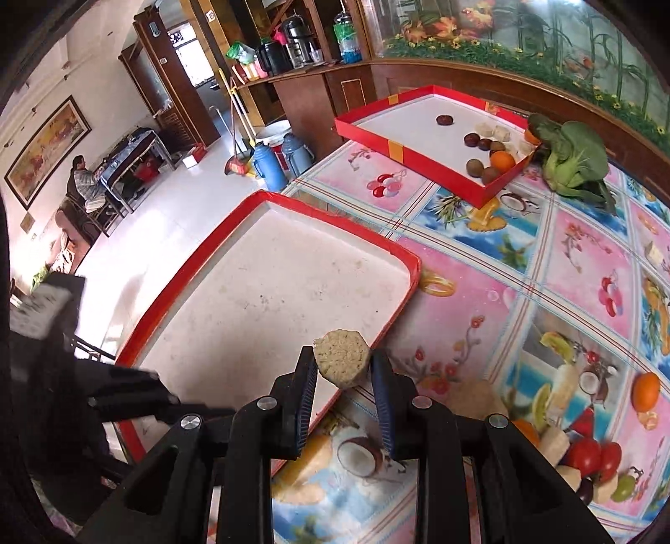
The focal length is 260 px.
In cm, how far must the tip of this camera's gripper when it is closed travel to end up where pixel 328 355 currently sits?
2.1

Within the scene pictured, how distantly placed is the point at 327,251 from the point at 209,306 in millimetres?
134

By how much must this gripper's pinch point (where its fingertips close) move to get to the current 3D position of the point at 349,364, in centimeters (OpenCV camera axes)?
(0.2, -0.4, -2.2)

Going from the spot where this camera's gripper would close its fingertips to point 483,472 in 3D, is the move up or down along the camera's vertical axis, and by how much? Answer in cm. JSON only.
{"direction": "down", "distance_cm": 1.8}

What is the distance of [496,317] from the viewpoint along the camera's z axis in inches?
7.15

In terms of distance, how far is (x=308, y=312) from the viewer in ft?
0.708

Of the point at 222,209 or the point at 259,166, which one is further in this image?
the point at 222,209

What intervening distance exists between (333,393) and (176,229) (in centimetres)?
225.7

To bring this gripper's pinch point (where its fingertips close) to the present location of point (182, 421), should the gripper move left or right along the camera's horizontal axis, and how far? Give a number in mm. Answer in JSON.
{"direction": "left", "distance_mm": 50}

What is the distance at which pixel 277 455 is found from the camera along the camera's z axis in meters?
0.064

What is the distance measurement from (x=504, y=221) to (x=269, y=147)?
63.67 inches

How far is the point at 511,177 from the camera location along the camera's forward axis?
9.72 inches

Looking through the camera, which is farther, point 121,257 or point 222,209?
point 121,257

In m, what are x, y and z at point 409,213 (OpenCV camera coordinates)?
(0.071, -0.079, 0.258)

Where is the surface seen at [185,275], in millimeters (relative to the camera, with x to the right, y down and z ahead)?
(-168, -14, 241)

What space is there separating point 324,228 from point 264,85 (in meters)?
1.956

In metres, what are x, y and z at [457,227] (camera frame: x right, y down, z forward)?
(0.116, -0.061, 0.236)

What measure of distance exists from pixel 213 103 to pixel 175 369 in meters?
4.446

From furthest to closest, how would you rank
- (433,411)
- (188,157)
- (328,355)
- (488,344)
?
(188,157), (488,344), (328,355), (433,411)

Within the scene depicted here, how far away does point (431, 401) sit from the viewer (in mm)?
79

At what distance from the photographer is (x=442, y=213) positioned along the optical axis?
24.9 cm

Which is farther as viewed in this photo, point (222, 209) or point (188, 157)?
point (188, 157)

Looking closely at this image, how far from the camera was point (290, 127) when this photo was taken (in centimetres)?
143.6

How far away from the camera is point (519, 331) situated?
17.0 cm

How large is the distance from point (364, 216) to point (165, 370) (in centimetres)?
26.9

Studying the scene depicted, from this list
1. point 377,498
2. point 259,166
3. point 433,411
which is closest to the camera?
point 433,411

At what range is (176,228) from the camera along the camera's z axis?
6.051 feet
